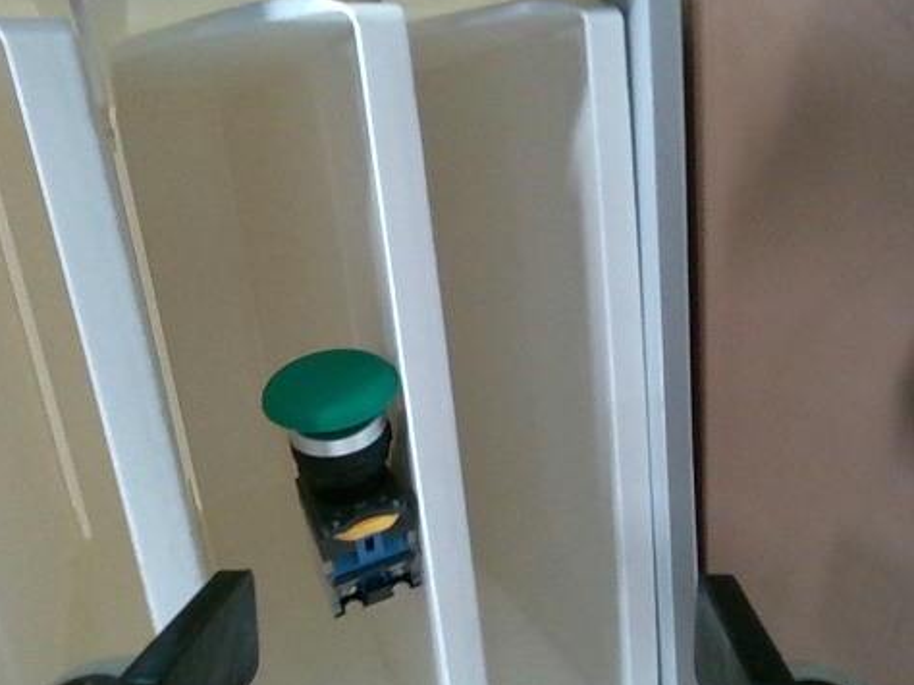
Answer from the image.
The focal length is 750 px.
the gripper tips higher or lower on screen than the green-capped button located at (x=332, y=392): Lower.
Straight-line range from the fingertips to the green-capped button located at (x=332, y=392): 7.9 centimetres.
